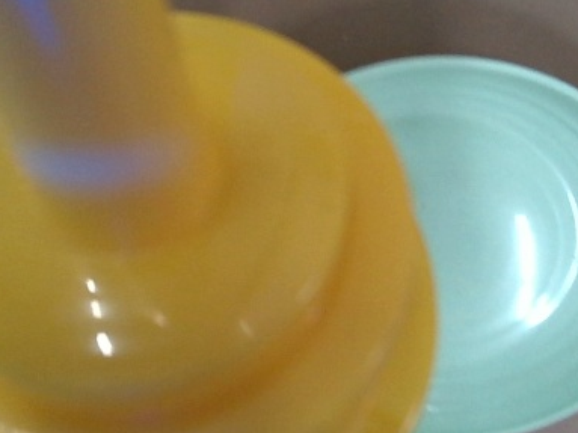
Out of the spot at column 310, row 124 and the spot at column 507, row 275, closest to the camera is the spot at column 310, row 124.
distance from the spot at column 310, row 124 to the spot at column 64, row 186 is roughly 72mm
The distance from the camera to the spot at column 313, row 320 is 156mm.
The spot at column 270, row 311 has a depth from the camera of 152mm.
The spot at column 270, row 311 lies at a distance from the spot at column 313, row 320 of about 12mm.
The spot at column 379, row 305 and the spot at column 23, row 11 are 127mm apart.
The distance from the camera to the spot at column 379, row 305 comes out to 158mm.
